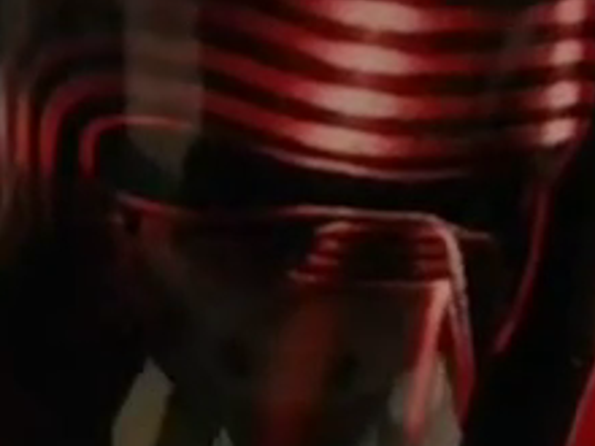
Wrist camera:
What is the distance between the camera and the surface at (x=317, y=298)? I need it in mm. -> 63
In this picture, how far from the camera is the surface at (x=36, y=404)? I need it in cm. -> 6.9
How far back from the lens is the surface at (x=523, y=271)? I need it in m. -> 0.065
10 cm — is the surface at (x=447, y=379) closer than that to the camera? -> Yes
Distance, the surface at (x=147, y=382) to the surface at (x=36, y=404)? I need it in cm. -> 1.0
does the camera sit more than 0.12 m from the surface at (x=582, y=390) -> No
